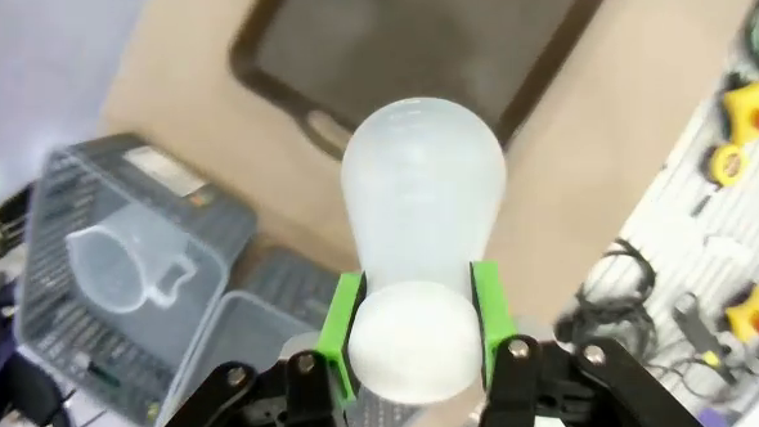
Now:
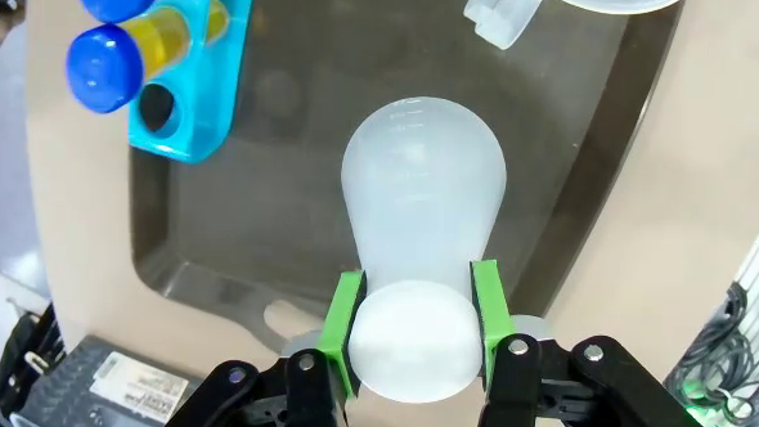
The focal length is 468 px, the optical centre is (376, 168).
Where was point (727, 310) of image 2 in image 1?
[637, 287]
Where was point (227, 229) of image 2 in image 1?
[306, 49]
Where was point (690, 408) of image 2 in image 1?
hidden
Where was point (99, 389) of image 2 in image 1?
[135, 160]
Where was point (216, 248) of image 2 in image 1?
[291, 62]
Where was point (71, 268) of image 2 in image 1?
[150, 64]
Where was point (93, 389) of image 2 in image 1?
[129, 158]
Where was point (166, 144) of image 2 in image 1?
out of view
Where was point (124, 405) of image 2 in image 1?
[153, 176]
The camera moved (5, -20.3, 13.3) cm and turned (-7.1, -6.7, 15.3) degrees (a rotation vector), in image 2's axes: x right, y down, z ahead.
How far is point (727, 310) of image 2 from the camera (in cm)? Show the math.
Match in image 1: (637, 287)
Lens distortion: too large to triangulate
Depth by eye ~ 47.9 cm
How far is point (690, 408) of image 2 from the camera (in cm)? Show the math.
Match in image 1: hidden, so can't triangulate
Depth by eye ~ 50.2 cm
